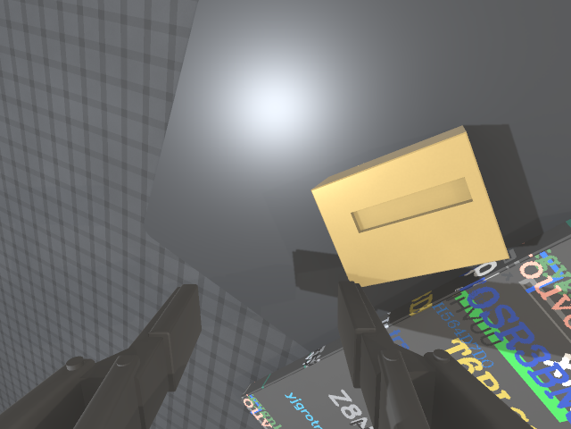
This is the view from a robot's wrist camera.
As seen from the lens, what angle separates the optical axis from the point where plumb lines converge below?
31 deg
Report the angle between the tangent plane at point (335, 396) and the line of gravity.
90 deg
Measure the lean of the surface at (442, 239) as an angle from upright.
90 deg
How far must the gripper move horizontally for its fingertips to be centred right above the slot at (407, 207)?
2.9 in
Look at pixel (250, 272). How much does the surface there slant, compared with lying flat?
0 deg
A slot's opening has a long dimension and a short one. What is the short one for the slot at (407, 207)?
0.4 in
